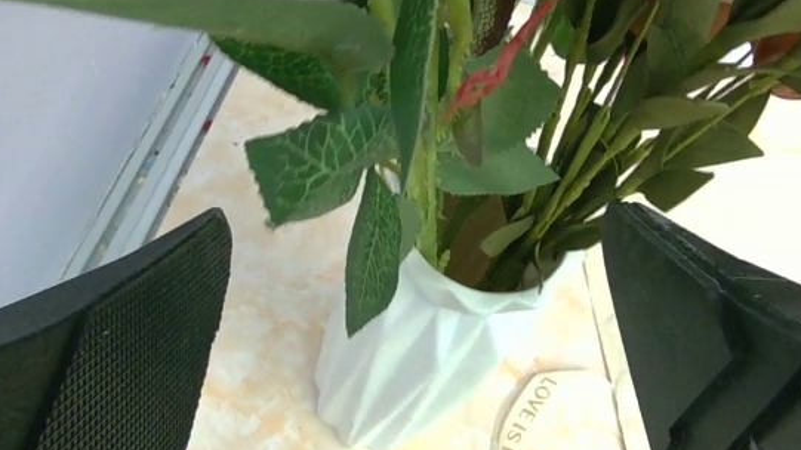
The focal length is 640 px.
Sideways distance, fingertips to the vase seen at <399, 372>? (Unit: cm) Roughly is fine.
1 to the left
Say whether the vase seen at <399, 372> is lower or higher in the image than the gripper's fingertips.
lower
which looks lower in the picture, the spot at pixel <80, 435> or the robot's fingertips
the spot at pixel <80, 435>
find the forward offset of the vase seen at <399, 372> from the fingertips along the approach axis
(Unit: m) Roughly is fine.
0.01
